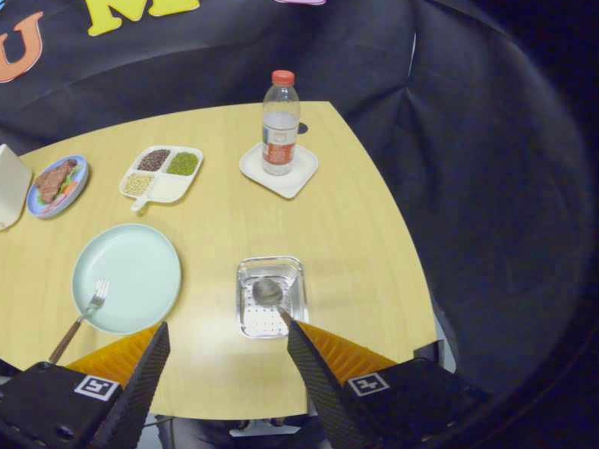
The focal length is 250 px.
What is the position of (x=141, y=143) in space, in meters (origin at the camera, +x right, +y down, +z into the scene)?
(-0.396, -0.248, 0.506)

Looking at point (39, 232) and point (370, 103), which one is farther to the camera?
point (370, 103)

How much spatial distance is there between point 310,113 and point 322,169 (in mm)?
262

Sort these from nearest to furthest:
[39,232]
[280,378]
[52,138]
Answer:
1. [280,378]
2. [39,232]
3. [52,138]

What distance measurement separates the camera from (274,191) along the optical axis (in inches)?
18.13

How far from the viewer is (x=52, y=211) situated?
0.323 metres

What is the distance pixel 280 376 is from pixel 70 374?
0.305 m

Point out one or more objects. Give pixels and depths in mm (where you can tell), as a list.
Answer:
- metal cutlery holder (272, 296)
- pale green plate (136, 265): 331 mm
- table (348, 230): 435 mm
- fork (83, 316): 234 mm
- water bottle (280, 124)

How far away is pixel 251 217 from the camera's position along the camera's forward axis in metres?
0.423

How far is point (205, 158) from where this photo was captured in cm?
49.2

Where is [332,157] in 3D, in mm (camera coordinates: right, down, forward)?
(82, -171, 536)

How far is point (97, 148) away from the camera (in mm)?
485

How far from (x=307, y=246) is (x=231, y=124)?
0.423m

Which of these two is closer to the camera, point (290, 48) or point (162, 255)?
point (162, 255)

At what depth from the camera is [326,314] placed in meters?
0.346

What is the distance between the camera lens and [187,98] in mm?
639

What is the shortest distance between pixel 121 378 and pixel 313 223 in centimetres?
39.3

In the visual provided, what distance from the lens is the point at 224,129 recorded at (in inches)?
22.06
